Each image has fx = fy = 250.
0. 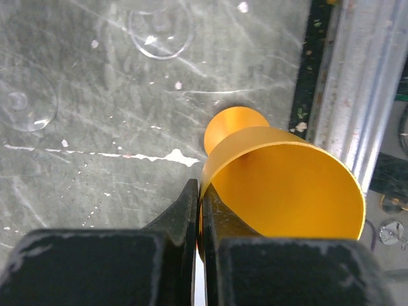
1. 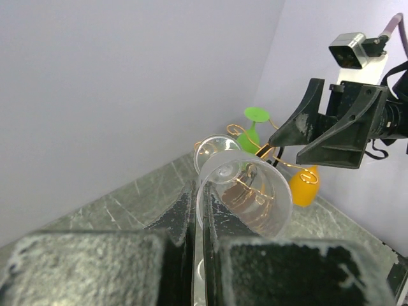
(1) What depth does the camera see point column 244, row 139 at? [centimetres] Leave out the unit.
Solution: 76.9
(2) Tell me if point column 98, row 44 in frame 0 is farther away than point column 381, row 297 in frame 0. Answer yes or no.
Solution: yes
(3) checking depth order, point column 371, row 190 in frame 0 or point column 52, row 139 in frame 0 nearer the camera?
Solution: point column 52, row 139 in frame 0
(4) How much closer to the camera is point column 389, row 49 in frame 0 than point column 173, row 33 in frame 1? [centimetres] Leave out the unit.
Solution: 29.5
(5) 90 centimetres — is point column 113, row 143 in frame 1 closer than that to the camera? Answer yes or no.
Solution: yes
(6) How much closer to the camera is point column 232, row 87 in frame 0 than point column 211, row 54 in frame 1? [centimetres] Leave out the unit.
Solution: 42.9
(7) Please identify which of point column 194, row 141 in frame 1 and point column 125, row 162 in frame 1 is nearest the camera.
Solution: point column 125, row 162 in frame 1
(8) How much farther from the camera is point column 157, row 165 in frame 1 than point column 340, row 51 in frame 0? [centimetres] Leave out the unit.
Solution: 57.2
